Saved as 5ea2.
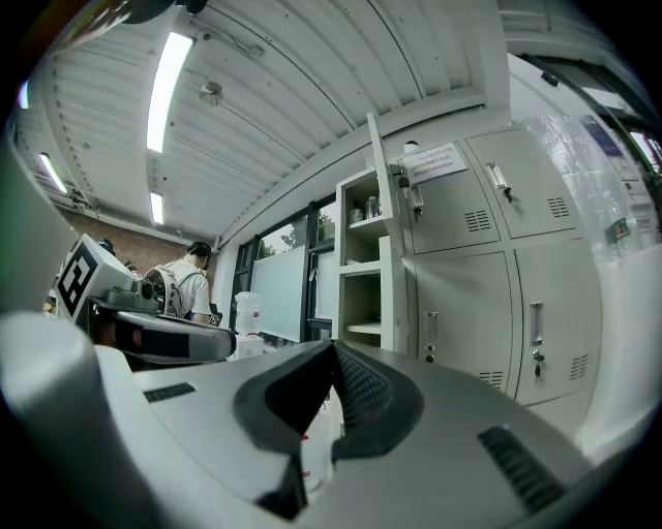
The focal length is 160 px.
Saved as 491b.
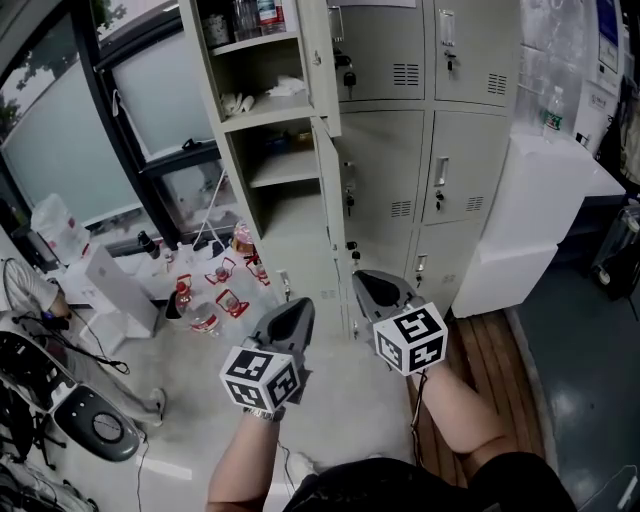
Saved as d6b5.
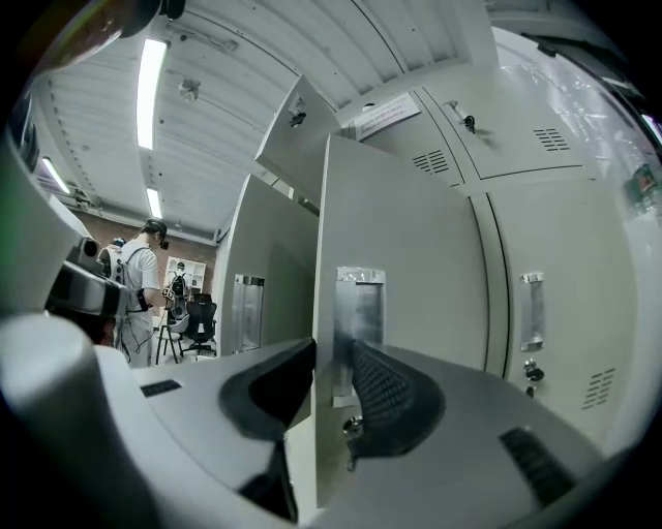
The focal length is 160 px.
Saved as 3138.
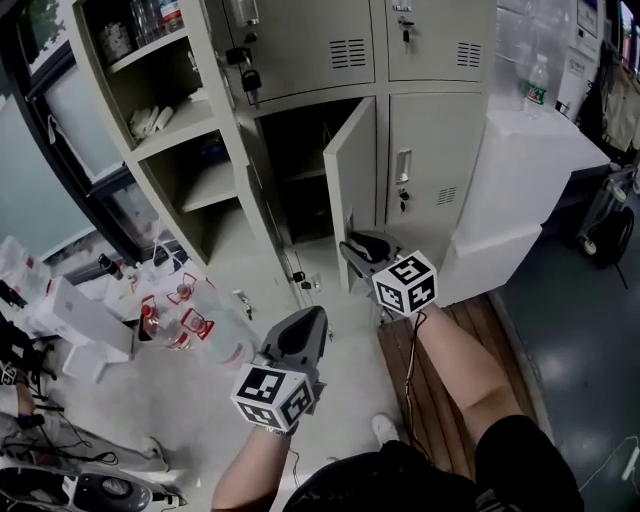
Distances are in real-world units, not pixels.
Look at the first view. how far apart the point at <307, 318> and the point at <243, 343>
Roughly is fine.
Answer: about 0.7 m
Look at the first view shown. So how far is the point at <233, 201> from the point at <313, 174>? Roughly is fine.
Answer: about 1.7 m
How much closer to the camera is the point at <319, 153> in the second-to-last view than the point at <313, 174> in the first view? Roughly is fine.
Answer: 1.3 m
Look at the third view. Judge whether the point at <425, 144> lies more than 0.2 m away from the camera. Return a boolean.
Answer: true
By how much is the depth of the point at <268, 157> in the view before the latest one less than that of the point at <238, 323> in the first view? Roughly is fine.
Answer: 1.3 m
